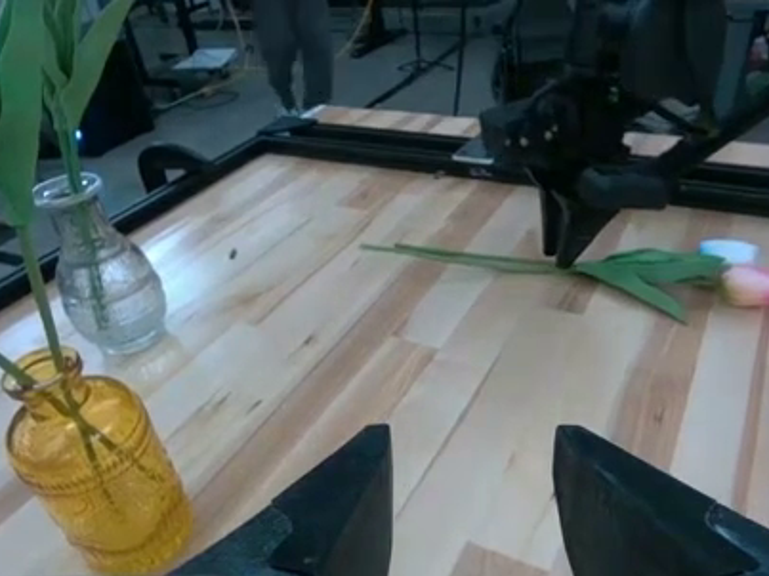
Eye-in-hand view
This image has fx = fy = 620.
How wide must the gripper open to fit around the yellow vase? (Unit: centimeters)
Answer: 6.2 cm
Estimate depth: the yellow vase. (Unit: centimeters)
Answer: About 29.1 cm from the camera.
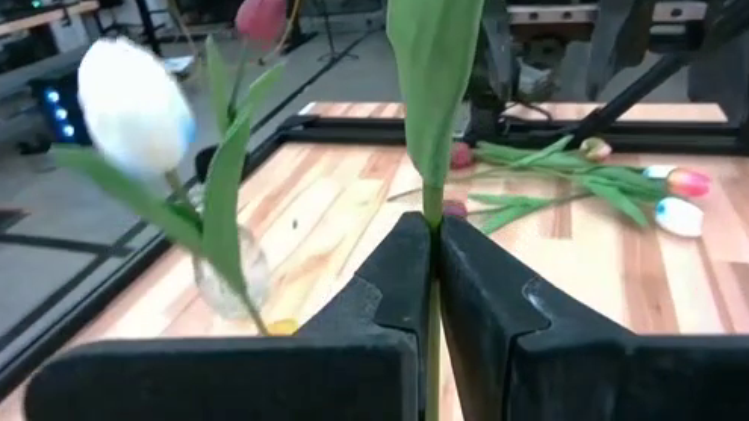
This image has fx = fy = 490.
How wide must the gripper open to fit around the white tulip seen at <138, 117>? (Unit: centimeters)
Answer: 3.2 cm
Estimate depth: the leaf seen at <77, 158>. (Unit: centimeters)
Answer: About 16.7 cm from the camera.
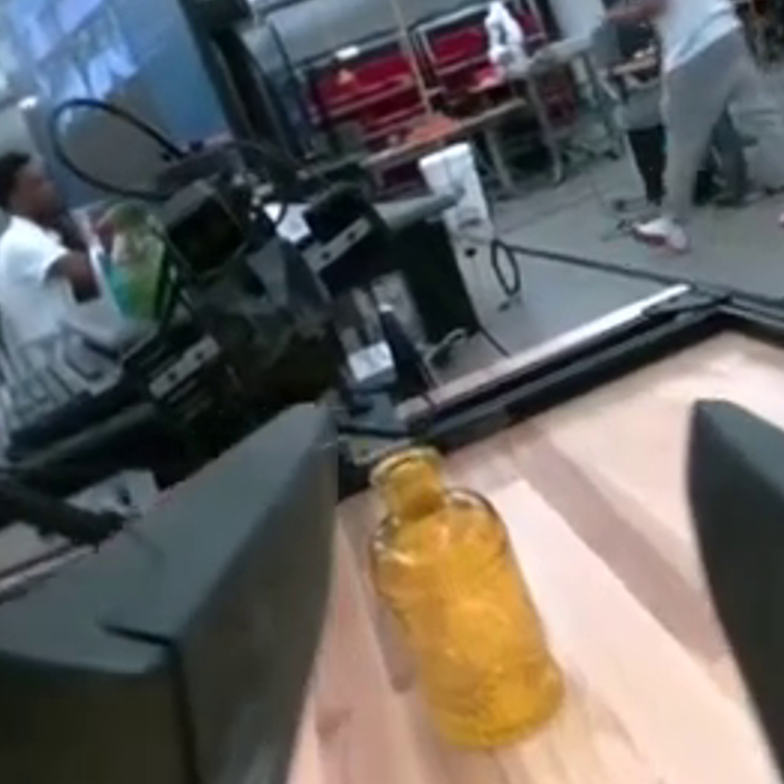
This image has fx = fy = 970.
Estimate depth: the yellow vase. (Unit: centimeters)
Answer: About 41.3 cm from the camera.
